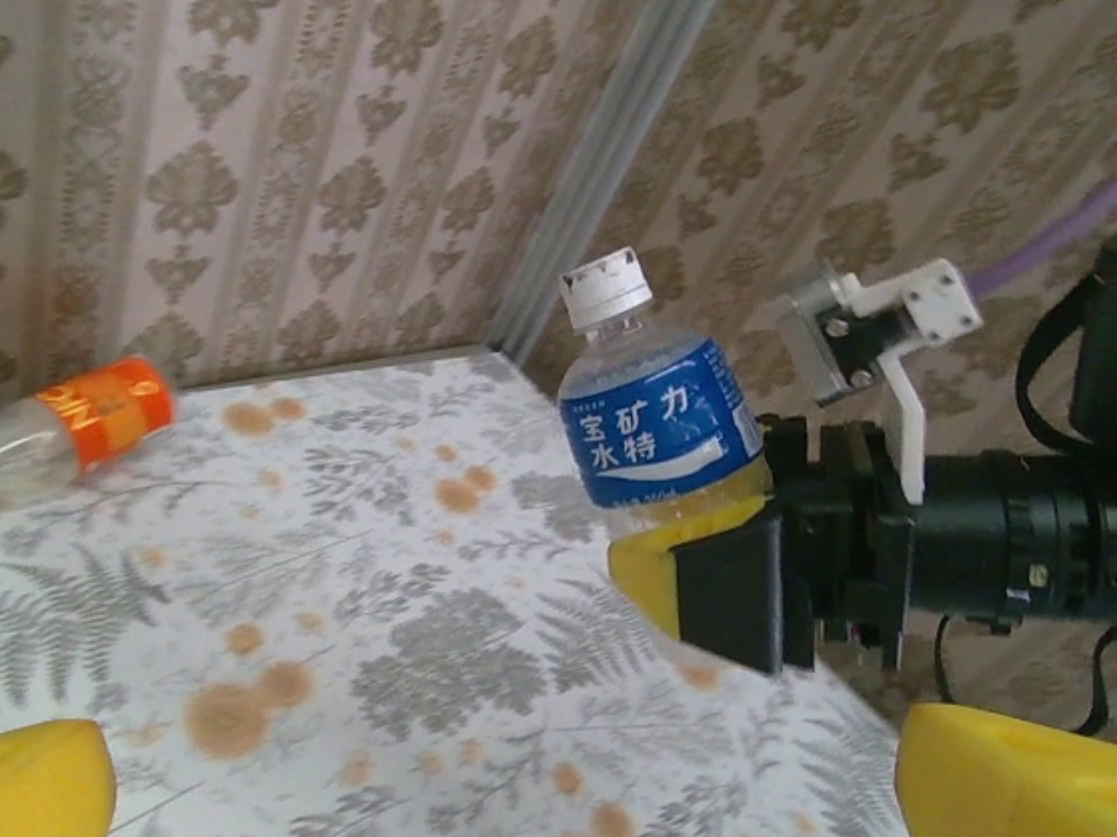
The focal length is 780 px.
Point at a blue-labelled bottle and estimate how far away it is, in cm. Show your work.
Pixel: (661, 425)
Edge pixels: (560, 415), (726, 360)
Span in pixels = sqrt((726 - 560)^2 + (415 - 360)^2) = 175 px
Physical span ≈ 6.3 cm
Distance from the camera = focal length * physical span / span in pixels = 780 * 6.3 / 175 = 28.1 cm
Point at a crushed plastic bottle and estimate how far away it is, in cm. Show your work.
Pixel: (47, 439)
Edge pixels: (22, 399), (70, 482)
Span in pixels = sqrt((70 - 22)^2 + (482 - 399)^2) = 96 px
Physical span ≈ 5.7 cm
Distance from the camera = focal length * physical span / span in pixels = 780 * 5.7 / 96 = 46.3 cm
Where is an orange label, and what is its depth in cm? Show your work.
Pixel: (113, 405)
Edge pixels: (68, 428), (165, 380)
Span in pixels = sqrt((165 - 68)^2 + (428 - 380)^2) = 108 px
Physical span ≈ 7.1 cm
Distance from the camera = focal length * physical span / span in pixels = 780 * 7.1 / 108 = 51.3 cm
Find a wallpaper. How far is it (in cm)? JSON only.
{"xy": [229, 183], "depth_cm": 55.0}
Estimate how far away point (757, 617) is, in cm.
25.9
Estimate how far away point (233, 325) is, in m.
0.644
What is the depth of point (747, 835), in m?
0.519
